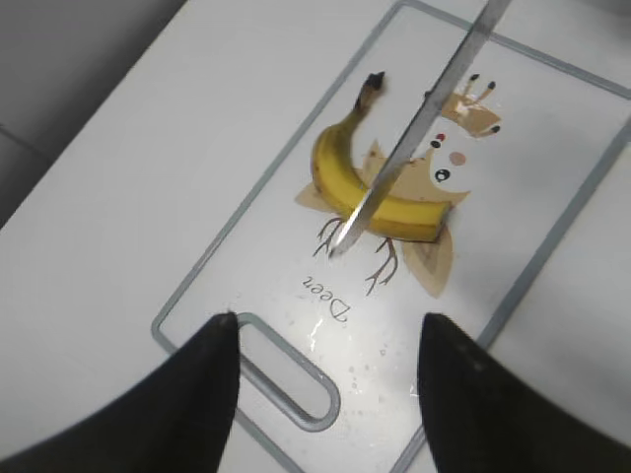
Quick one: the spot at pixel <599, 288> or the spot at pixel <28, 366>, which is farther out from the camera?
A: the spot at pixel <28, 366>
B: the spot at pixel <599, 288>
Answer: A
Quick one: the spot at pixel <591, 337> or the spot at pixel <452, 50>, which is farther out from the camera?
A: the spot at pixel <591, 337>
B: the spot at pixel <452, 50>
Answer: B
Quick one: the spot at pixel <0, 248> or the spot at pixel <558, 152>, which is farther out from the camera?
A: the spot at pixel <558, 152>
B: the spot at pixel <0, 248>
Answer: B
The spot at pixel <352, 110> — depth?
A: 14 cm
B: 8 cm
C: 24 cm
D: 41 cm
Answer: D
